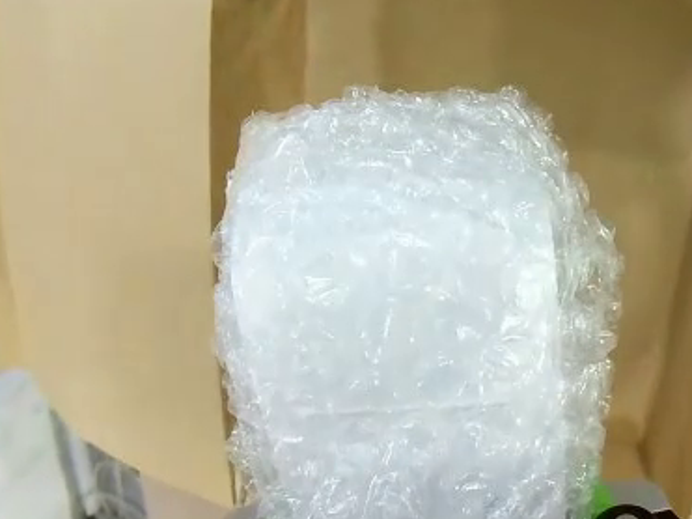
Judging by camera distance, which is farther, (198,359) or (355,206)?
(198,359)

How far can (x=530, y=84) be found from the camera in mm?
265

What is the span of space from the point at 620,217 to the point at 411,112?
0.204 metres

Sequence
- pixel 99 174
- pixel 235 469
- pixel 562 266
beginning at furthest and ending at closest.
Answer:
1. pixel 235 469
2. pixel 99 174
3. pixel 562 266

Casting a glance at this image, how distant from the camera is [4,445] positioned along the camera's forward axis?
4.630ft

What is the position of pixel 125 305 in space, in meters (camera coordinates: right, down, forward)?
(-0.087, 0.018, 0.258)

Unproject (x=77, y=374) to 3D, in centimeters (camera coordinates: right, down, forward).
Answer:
(-12.3, 5.1, 29.1)

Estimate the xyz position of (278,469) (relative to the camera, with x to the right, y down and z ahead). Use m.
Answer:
(-0.011, 0.031, 0.099)

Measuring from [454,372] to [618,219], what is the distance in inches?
8.36

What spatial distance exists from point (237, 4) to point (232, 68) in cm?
2.2

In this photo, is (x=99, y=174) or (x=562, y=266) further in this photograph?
(x=99, y=174)

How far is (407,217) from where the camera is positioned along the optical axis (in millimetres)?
89

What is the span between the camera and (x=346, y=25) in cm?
27.4

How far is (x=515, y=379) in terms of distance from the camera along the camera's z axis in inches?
3.56

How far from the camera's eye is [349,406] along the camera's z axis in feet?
0.308

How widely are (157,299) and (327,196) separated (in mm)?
172

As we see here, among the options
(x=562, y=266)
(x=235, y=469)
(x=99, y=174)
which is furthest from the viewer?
(x=235, y=469)

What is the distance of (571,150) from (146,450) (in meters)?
0.224

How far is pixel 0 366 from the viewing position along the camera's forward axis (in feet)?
1.155

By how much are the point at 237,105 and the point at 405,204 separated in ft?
0.514

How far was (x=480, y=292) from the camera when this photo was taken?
0.288ft

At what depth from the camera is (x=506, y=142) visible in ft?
0.312

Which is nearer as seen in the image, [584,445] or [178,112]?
[584,445]
